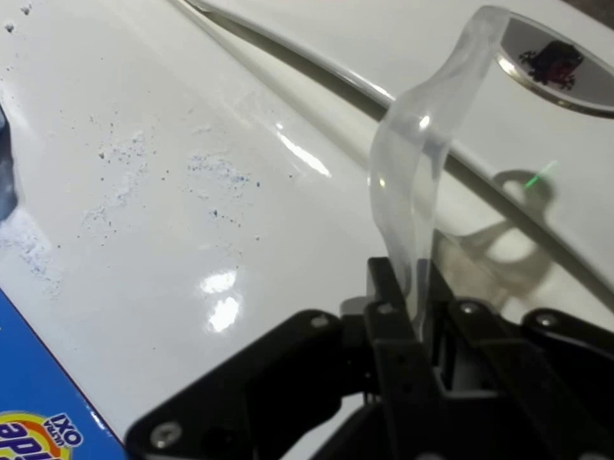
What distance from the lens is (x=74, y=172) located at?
0.292m

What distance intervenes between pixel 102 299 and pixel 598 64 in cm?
29.5

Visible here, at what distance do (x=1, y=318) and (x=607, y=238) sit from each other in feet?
1.109

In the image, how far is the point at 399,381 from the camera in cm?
9.1

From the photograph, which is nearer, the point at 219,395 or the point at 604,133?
the point at 219,395

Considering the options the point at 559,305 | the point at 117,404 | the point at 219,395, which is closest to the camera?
the point at 219,395

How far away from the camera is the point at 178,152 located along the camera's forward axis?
0.256 m

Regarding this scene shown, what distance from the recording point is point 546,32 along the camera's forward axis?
0.232 meters

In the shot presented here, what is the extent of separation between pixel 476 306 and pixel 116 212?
8.63 inches

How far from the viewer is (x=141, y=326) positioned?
26.9cm

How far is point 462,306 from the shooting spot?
0.425 feet

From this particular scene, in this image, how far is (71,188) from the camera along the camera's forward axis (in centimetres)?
29.3

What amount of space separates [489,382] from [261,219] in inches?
6.06

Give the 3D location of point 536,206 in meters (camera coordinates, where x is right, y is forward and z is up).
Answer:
(0.099, 0.200, 0.010)

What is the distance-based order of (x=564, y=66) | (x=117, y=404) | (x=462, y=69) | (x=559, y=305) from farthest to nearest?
1. (x=117, y=404)
2. (x=564, y=66)
3. (x=559, y=305)
4. (x=462, y=69)

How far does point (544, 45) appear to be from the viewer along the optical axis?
0.754 ft

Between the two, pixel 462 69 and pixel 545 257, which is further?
pixel 545 257

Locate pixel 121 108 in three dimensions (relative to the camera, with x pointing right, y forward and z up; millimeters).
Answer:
(-107, 275, 70)

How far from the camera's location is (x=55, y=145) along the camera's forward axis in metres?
0.300

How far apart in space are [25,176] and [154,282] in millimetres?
127

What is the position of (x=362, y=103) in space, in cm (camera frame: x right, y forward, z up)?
(2.9, 24.7, 6.7)

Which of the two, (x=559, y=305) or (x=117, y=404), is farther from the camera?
(x=117, y=404)

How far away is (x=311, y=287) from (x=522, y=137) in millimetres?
121
